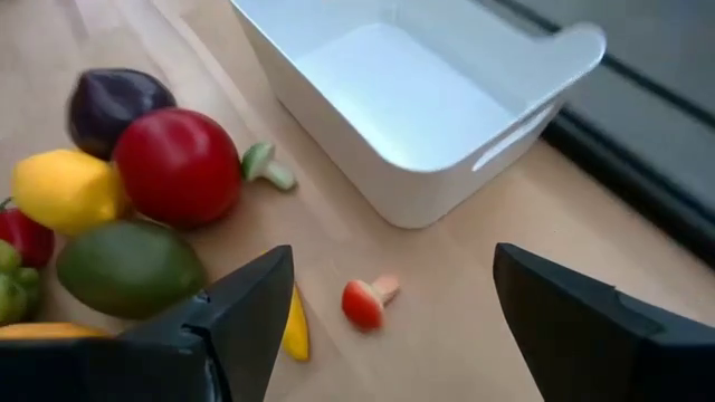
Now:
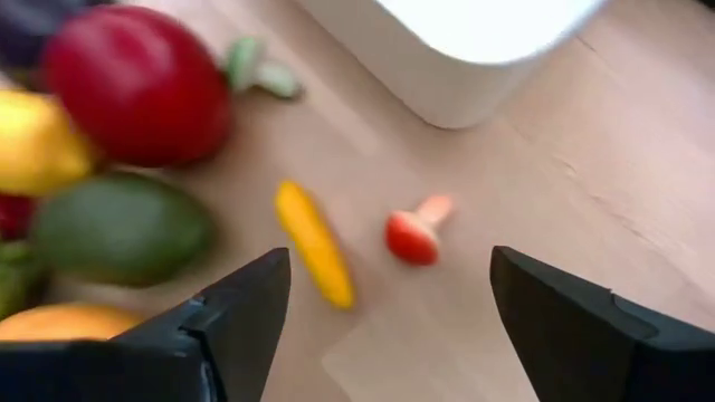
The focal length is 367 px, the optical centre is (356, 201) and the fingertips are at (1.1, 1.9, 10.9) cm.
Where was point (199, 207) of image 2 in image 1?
[197, 258]
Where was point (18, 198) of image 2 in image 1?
[50, 232]
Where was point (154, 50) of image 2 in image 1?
[199, 139]
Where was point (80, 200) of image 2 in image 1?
[107, 234]
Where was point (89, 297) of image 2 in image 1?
[77, 321]
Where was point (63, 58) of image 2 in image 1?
[130, 136]
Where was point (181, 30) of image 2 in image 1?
[220, 130]
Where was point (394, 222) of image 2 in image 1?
[351, 288]
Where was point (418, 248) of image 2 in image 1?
[368, 313]
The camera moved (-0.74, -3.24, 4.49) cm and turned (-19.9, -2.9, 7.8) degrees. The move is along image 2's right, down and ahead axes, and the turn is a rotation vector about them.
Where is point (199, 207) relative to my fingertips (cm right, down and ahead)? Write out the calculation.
Same point in image 1: (197, 258)
Lens distortion: small
Without the rotation = (197, 258) rotated by (19.9, 2.9, -7.8) degrees = (219, 149)
Shift in y = 149 - 207 = -58 px
Pixels from centre = 149 - 201 = -52 px
Depth = (focal length × move down - pixels from centre × move ahead) / shift = (367 × (-3.24) - (-52) × 4.49) / (-58) = (-1189.08 - (-233.48)) / (-58) = -955.6 / (-58) = 16.5 cm
Right of the camera = (x - centre x) × depth / focal length = (199 - 356) × 16.5 / 367 = -7.1 cm
Down from the camera = (y - centre y) × depth / focal length = (207 - 201) × 16.5 / 367 = 0.3 cm
From the fingertips = (right, down, depth) - fingertips = (-7.1, 0.3, 16.5) - (1.1, 1.9, 10.9) = (-8.2, -1.6, 5.6) cm
Is that point where the fingertips would close? no
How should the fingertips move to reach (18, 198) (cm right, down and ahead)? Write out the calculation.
Same point in image 1: (50, 232)
Lens distortion: small
Without the rotation = (50, 232) rotated by (19.9, 2.9, -7.8) degrees = (75, 144)
Shift in x = 75 - 18 = 57 px
Pixels from centre = 75 - 356 = -281 px
Depth = (focal length × move right - pixels from centre × move ahead) / shift = (367 × (-0.74) - (-281) × 4.49) / 57 = (-271.58 - (-1261.69)) / 57 = 990.11 / 57 = 17.4 cm
Right of the camera ≈ -16.3 cm
Down from the camera ≈ -0.2 cm
From the fingertips = (right, down, depth) - fingertips = (-16.3, -0.2, 17.4) - (1.1, 1.9, 10.9) = (-17.4, -2.1, 6.5) cm
Is that point where the fingertips would close? no
